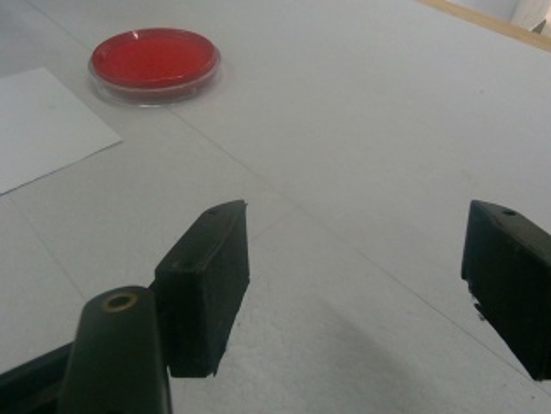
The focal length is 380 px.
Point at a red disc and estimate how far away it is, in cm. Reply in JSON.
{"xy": [147, 57], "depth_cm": 24.1}
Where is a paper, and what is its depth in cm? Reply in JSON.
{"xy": [30, 130], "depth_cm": 20.1}
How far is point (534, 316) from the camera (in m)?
0.07
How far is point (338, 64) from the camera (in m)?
0.28
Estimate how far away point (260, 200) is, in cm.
18.1
